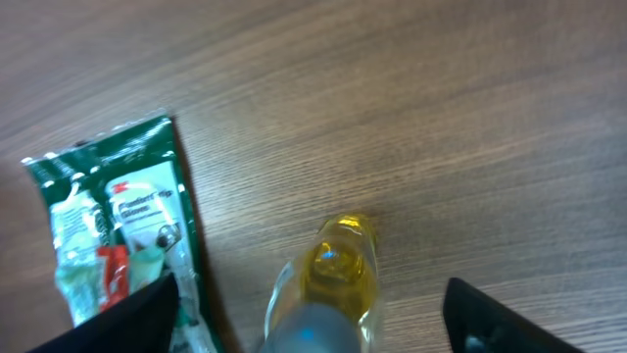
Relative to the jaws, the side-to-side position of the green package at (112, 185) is 167 millimetres left.
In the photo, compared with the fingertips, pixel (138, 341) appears lower.
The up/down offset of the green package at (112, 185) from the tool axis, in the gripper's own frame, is 46 millimetres down.
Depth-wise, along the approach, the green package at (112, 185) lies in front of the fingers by 164 millimetres.
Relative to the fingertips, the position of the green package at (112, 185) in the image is higher.
